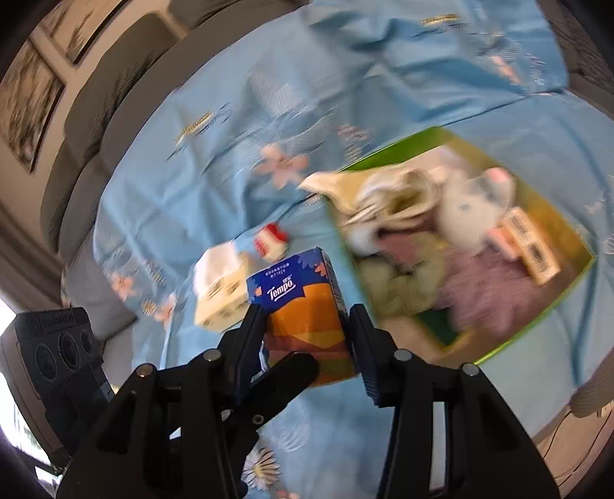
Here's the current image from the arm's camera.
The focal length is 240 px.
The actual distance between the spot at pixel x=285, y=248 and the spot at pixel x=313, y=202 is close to 11.1cm.
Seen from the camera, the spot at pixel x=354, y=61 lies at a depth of 30.5cm.
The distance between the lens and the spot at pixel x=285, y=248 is 37.5cm.
